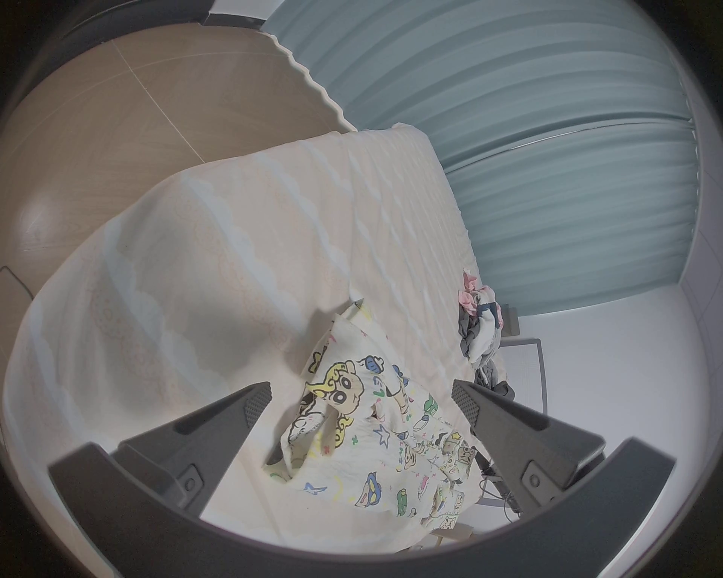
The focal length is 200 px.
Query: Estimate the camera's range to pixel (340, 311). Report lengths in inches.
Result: ~7.5 inches.
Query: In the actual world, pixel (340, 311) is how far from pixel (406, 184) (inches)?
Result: ~14.7 inches.
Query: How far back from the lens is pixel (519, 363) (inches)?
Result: ~56.6 inches.
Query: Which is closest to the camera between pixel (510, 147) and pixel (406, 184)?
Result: Pixel (406, 184).
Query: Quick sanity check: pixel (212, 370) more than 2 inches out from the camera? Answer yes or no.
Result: Yes.
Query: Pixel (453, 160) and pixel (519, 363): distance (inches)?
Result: ~70.4 inches.
